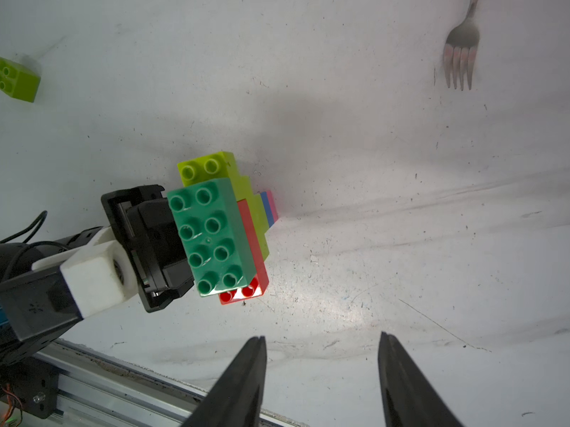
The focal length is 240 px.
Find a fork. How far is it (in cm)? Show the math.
Location: (464, 36)
Opposite edges: (446, 41), (477, 46)
Apparent size = √((477 - 446)² + (46 - 41)²) = 31 px
Real size ≈ 2.7 cm
Distance = focal length · real size / apparent size = 240 · 2.7 / 31 = 20.9 cm
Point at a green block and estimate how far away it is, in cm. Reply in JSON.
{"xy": [205, 209], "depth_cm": 14.4}
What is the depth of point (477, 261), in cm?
23.3
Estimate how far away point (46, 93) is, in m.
0.291
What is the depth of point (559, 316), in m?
0.226
